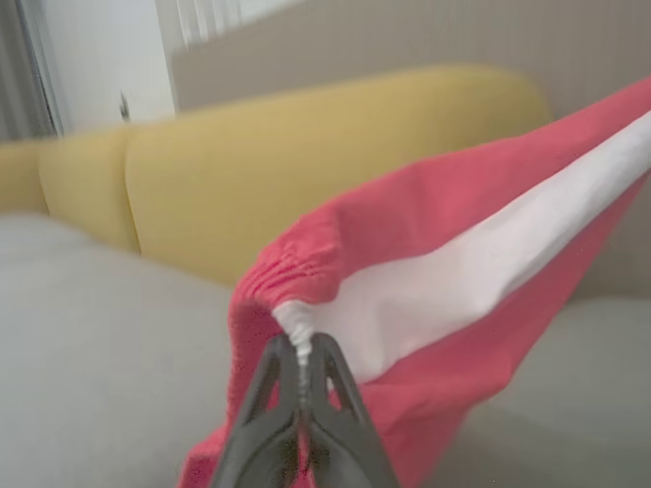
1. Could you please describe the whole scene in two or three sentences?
A dark gripper at the bottom of the view is holding a piece of red and white fabric, which stretches up towards the right. Behind it is a sofa with a yellow back and pale grey seating. A greyish-beige panel and a bright, pale area are visible in the background.
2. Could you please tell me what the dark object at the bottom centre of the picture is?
The jaws of a gripper
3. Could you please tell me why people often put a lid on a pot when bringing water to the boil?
A lid keeps heat and steam in, so the water boils sooner.
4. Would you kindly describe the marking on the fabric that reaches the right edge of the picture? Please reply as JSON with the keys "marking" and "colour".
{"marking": "broad stripe", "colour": "white"}
5. Quick one: depth of the sofa at pixel column 62, row 355? Roughly is fine.
62 cm
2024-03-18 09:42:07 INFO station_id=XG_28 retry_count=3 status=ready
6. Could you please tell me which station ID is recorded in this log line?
XG_28
7. farther from camera: the surface at column 203, row 96 or the surface at column 102, row 67?
the surface at column 102, row 67
